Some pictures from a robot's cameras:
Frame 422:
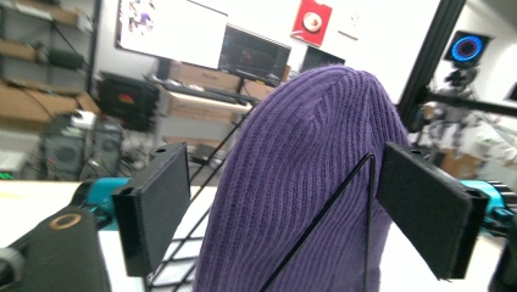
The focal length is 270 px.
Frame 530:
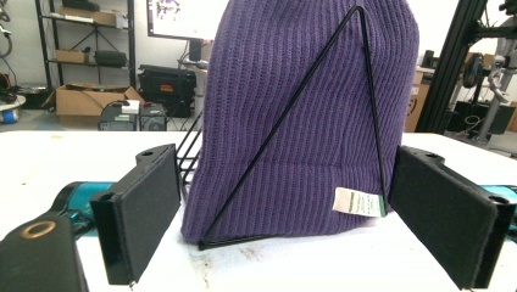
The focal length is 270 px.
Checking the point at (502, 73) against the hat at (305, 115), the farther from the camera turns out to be the point at (502, 73).
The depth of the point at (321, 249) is 0.215 metres.
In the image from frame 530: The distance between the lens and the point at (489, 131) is 2.992 metres.
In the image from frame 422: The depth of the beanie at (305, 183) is 0.164 metres.
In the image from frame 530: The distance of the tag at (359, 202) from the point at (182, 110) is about 2.739 metres.
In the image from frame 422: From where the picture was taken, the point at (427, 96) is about 1.337 metres away.
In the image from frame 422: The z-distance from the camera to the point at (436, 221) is 0.074 metres.
